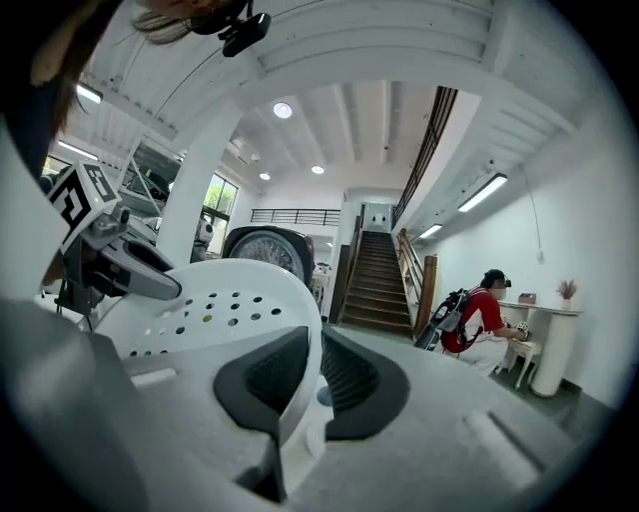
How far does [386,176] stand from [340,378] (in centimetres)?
655.4

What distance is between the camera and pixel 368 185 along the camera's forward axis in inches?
215.70

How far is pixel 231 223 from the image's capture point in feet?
19.875

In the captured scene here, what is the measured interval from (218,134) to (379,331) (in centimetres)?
318.7

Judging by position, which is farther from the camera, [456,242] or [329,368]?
[456,242]

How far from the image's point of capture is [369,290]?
113.92 inches

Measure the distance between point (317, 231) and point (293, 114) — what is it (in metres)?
4.206

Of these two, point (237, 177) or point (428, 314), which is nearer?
point (428, 314)

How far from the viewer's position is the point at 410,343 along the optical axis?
1.735 m

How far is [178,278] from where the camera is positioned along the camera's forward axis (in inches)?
6.01

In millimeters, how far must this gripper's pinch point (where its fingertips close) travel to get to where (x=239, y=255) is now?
338

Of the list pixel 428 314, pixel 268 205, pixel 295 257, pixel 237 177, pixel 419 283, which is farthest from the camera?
pixel 268 205

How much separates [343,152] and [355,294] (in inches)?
206.17

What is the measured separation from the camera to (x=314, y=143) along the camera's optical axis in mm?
4797

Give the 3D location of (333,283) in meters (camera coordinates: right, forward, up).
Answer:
(0.280, 2.344, -0.507)

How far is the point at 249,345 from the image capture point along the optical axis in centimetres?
7.2

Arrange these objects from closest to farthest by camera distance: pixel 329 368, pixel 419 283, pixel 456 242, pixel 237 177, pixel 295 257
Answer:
pixel 329 368 → pixel 295 257 → pixel 419 283 → pixel 456 242 → pixel 237 177

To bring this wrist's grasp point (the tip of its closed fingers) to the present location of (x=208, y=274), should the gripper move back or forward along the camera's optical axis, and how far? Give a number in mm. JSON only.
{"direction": "forward", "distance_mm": 62}

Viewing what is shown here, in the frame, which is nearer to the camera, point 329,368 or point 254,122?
point 329,368

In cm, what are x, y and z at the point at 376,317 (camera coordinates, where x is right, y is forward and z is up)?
(102.8, 233.5, -112.0)

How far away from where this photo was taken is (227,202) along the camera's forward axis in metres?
5.862

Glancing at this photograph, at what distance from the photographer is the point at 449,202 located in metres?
2.296

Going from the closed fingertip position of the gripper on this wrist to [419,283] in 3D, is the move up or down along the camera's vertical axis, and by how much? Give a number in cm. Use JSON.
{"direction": "down", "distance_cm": 48.8}

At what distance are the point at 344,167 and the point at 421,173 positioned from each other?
384.6 centimetres

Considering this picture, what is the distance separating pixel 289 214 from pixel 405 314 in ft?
18.750

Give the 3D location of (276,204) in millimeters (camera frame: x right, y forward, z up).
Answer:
(-1868, 6722, 2183)

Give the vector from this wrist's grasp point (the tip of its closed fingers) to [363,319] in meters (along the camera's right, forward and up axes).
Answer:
(0.793, 2.192, -1.068)
